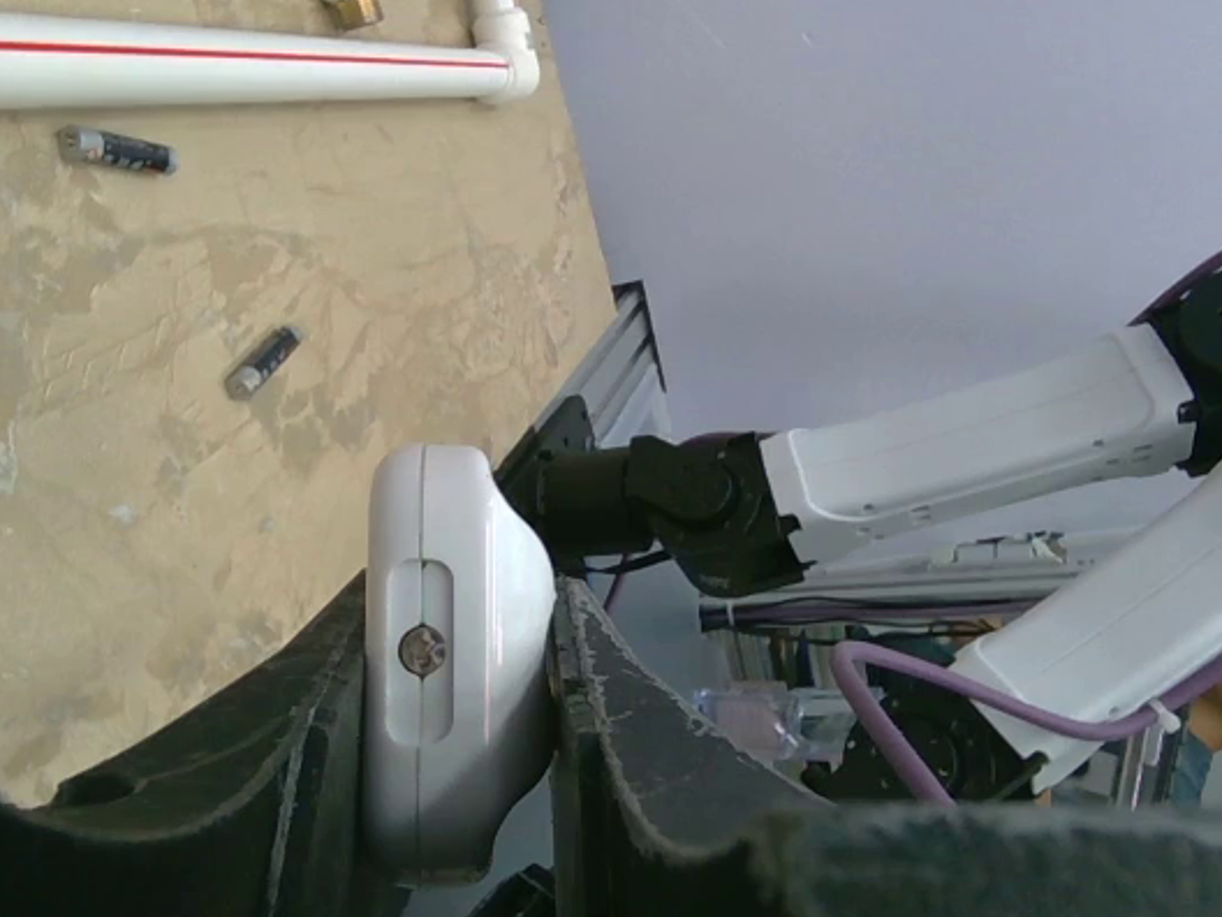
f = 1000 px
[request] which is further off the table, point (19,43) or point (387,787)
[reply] point (387,787)
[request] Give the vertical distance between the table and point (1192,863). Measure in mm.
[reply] 248
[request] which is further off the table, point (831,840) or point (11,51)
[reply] point (831,840)
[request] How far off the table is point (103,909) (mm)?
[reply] 205
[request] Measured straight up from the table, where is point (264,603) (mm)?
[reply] 0
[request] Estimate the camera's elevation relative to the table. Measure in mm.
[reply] 243
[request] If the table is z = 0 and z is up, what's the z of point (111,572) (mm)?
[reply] 0
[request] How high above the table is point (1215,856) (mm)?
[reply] 249
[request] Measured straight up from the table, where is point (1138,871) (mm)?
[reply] 246
